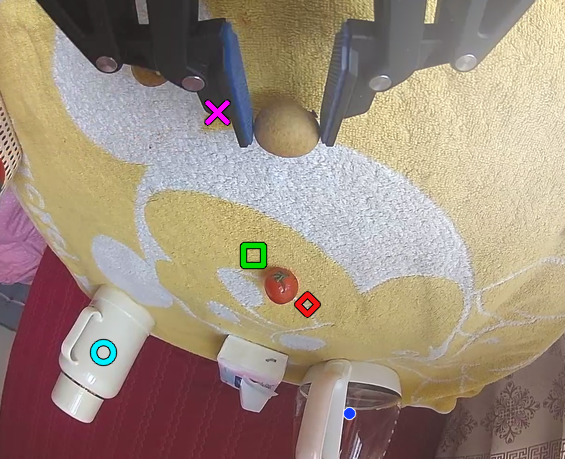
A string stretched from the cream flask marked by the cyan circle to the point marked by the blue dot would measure 38 centimeters.
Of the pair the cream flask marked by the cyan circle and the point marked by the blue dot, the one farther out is the cream flask marked by the cyan circle.
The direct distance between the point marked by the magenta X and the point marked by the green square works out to 15 centimeters.
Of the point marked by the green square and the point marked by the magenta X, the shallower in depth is the point marked by the magenta X.
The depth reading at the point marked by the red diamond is 26 centimeters.
